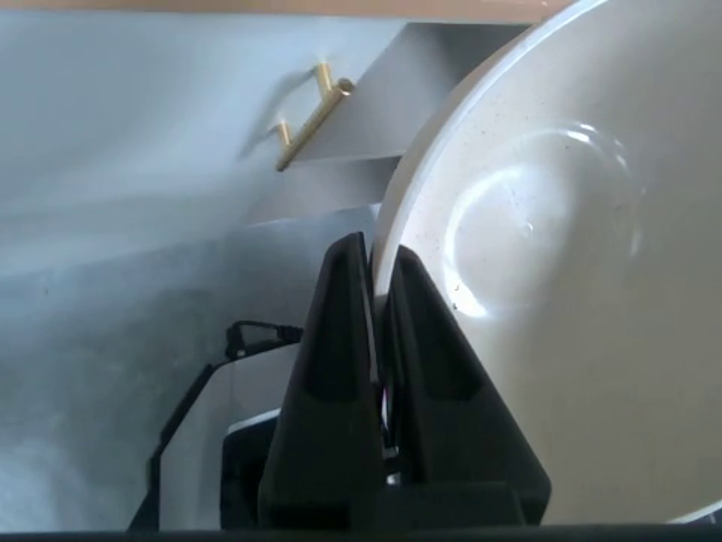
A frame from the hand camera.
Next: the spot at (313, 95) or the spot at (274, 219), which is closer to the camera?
The spot at (313, 95)
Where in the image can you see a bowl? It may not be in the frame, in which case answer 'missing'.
(608, 256)
